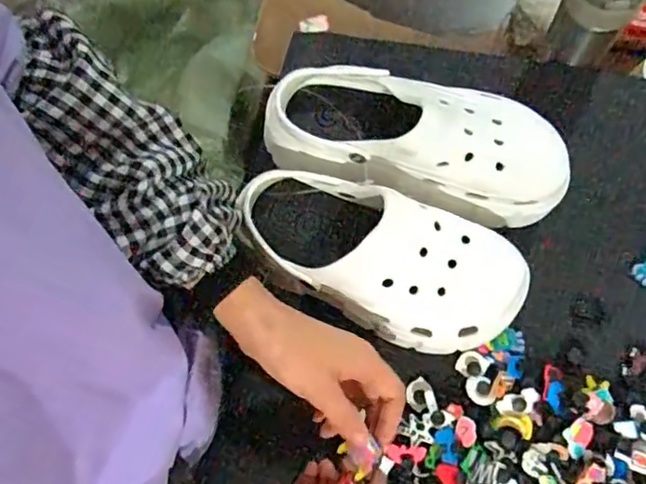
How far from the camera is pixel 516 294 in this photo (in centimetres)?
45.7

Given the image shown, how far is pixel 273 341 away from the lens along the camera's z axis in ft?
1.31

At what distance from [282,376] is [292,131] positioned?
0.654ft

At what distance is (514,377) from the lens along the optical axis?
18.81 inches

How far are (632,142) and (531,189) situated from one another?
0.15 m

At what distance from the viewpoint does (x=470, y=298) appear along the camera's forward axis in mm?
448

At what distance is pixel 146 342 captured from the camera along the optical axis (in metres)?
0.34

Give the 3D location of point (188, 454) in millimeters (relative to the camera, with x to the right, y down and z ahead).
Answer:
(-95, 151, 410)

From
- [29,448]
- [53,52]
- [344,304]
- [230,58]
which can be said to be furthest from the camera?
[230,58]

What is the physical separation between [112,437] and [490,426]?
0.955 feet

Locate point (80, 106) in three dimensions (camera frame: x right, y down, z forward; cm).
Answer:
(-13.8, -7.7, 32.9)

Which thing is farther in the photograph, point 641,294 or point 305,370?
point 641,294

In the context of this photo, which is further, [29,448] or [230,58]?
[230,58]

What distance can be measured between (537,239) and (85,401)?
398mm

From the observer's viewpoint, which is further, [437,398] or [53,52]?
[437,398]

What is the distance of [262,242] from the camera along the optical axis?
44.7cm

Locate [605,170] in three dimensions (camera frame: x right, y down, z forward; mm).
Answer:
(263, -66, 538)

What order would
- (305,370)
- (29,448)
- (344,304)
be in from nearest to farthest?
(29,448) < (305,370) < (344,304)

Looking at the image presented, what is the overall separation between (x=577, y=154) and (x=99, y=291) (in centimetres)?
45.1

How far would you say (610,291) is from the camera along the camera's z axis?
506 mm

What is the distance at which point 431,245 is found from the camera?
17.40 inches

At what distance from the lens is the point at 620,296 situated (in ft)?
1.65

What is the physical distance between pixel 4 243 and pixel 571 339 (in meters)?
0.44
